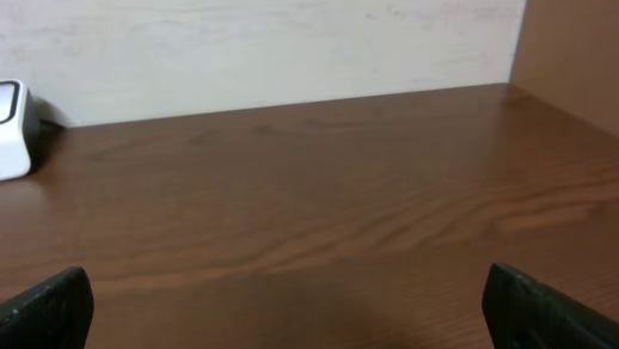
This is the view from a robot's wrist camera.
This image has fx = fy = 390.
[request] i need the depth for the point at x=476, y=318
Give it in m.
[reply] 0.283 metres
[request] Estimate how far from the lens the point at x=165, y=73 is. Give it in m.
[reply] 0.536 metres
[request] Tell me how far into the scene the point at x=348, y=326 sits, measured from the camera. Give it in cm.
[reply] 27.6 centimetres
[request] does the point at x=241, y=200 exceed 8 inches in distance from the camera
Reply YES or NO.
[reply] YES
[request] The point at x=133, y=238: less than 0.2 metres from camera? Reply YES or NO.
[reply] NO
